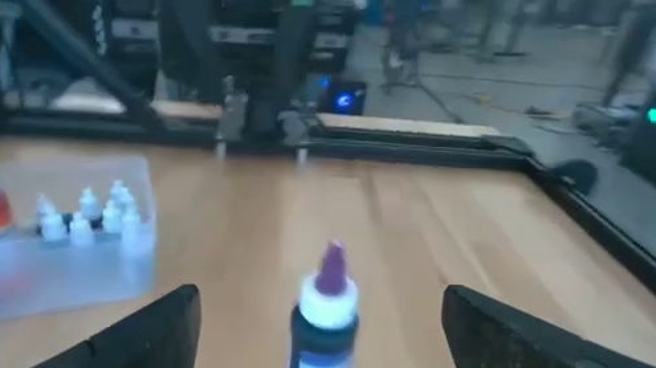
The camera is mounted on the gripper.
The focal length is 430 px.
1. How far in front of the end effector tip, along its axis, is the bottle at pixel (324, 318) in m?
approx. 0.09 metres
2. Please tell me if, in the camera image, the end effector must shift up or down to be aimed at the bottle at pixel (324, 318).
down
